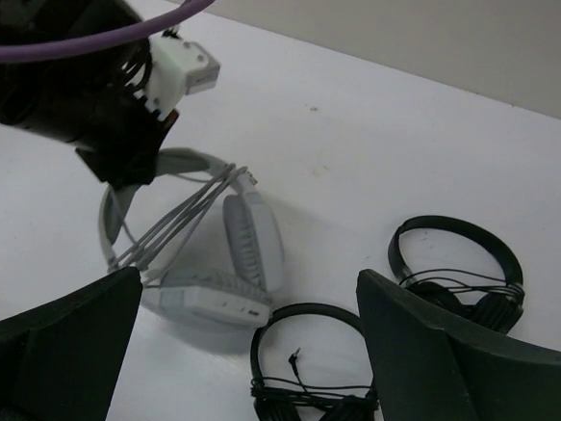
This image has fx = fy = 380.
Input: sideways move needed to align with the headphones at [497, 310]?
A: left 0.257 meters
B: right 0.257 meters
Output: B: right 0.257 meters
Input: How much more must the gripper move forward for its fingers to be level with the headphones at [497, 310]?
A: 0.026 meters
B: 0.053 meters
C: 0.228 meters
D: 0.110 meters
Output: D: 0.110 meters
